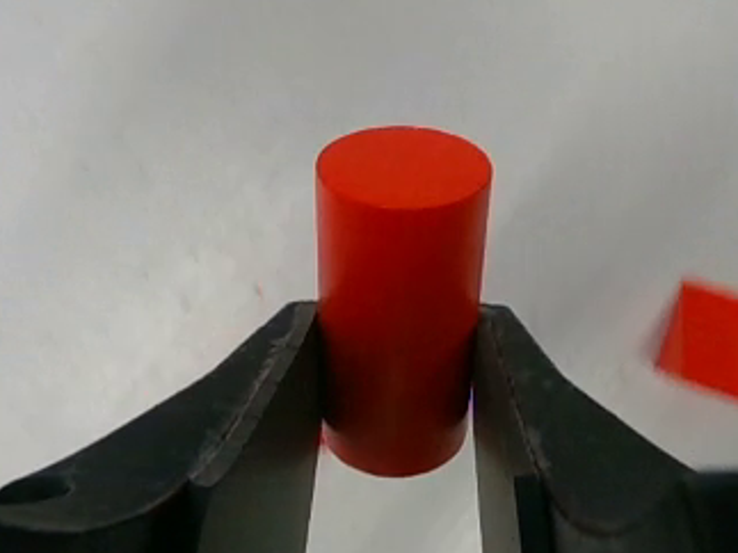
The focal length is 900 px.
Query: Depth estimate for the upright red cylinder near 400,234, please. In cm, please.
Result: 11.3 cm
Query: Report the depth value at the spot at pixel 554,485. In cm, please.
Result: 7.4 cm
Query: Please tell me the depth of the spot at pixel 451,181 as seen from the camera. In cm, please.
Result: 11.7 cm
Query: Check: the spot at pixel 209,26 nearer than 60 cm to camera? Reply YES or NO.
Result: YES
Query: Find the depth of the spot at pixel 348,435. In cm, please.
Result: 13.8 cm
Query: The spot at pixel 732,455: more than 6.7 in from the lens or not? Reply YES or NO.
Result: YES
